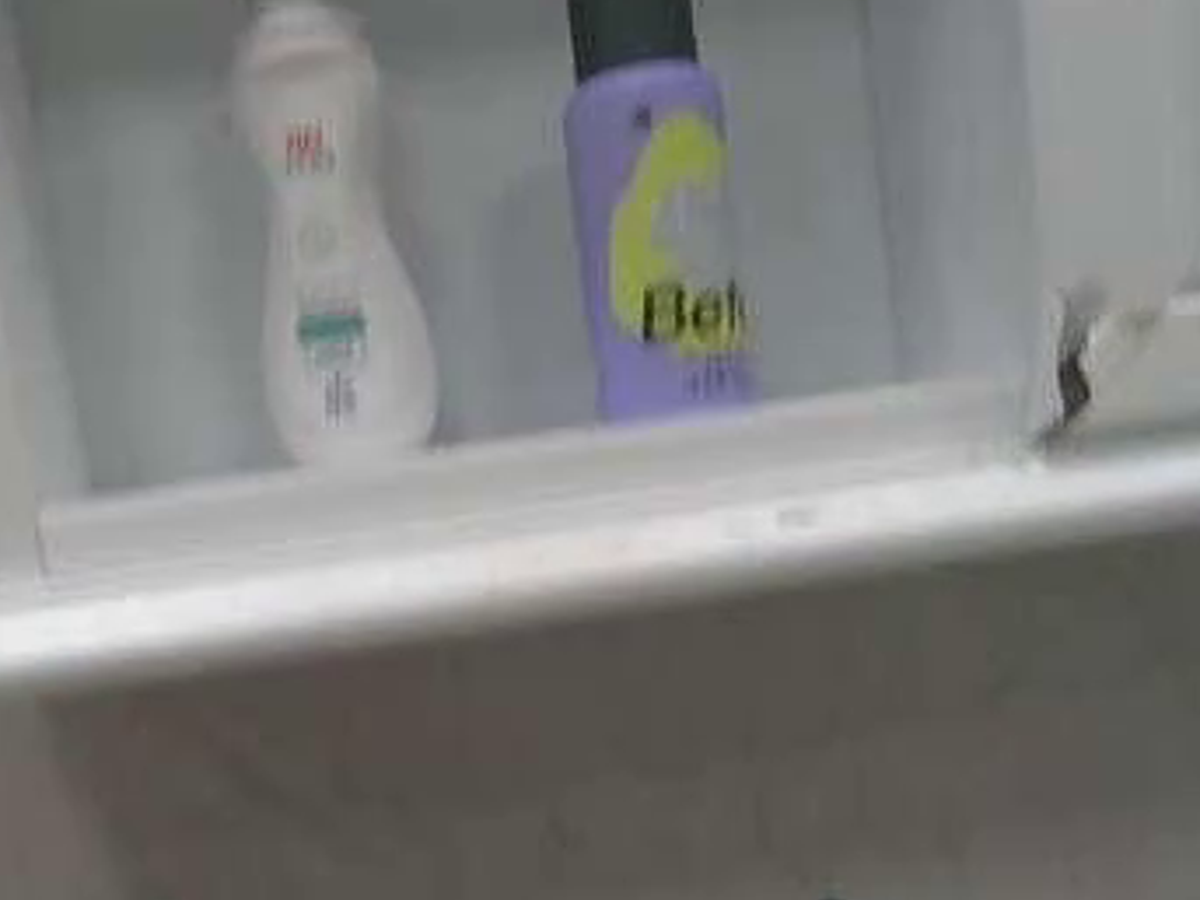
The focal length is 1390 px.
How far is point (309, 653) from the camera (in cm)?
34.0
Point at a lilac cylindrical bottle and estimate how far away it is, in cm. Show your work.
Pixel: (648, 131)
Edge pixels: (576, 200), (725, 184)
Size in pixels = √((725 − 576)² + (200 − 184)²) = 150 px
Physical size ≈ 4.1 cm
Depth = focal length × physical size ÷ size in pixels = 1390 × 4.1 ÷ 150 = 38.0 cm
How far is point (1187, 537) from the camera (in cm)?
47.6
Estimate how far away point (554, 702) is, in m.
0.47
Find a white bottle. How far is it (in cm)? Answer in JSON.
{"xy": [344, 323], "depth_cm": 38.6}
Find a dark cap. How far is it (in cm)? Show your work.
Pixel: (624, 15)
Edge pixels: (571, 31), (691, 7)
Size in pixels = √((691 − 571)² + (31 − 7)²) = 122 px
Physical size ≈ 3.3 cm
Depth = focal length × physical size ÷ size in pixels = 1390 × 3.3 ÷ 122 = 37.6 cm
